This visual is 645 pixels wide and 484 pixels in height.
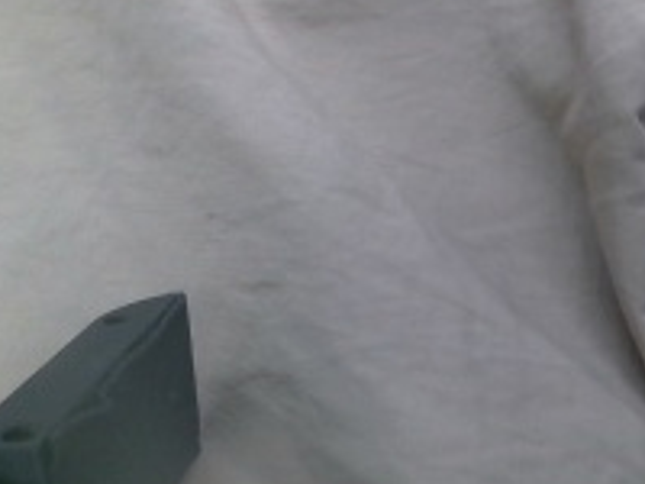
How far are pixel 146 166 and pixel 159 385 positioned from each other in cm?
5.4

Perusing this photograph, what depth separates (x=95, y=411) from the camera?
0.07 m

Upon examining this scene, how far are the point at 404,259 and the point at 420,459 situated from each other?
0.105 ft

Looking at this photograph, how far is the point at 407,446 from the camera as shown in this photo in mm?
90

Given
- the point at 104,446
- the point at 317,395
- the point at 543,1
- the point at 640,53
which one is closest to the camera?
the point at 104,446

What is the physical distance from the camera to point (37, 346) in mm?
112

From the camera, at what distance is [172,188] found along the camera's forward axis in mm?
123

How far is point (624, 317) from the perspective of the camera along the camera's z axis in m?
0.10

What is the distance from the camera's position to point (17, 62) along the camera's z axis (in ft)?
0.54

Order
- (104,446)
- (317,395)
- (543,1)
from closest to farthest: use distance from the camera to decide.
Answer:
(104,446) < (317,395) < (543,1)

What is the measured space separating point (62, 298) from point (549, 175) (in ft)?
0.27

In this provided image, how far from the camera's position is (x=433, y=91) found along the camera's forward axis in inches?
5.21

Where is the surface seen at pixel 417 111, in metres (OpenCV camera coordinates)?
(0.018, -0.024, 0.130)

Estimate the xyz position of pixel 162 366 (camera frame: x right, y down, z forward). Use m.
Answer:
(-0.019, 0.015, 0.086)

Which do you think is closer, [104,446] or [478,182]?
[104,446]

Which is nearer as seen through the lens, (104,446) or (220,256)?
(104,446)

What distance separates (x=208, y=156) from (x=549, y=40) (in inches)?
2.69

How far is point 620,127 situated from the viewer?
0.11 meters

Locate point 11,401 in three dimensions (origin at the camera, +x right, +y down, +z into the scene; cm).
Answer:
(-3.0, 1.5, 7.0)

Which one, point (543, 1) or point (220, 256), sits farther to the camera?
point (543, 1)

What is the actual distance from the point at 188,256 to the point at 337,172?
0.03 m

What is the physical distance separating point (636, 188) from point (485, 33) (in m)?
0.05

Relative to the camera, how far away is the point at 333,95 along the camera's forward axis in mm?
135
